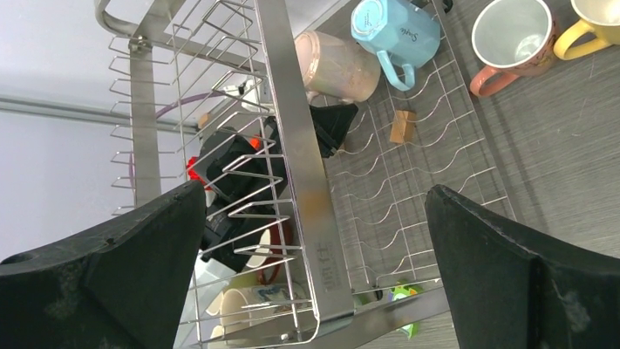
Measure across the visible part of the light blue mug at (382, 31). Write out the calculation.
True size: about 12.4 cm
Edge pixels: (353, 11), (427, 61)
Size in the image = sqrt((427 - 353)^2 + (61 - 11)^2) = 89 px
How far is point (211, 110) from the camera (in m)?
1.060
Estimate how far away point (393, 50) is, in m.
0.483
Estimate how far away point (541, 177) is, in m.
0.462
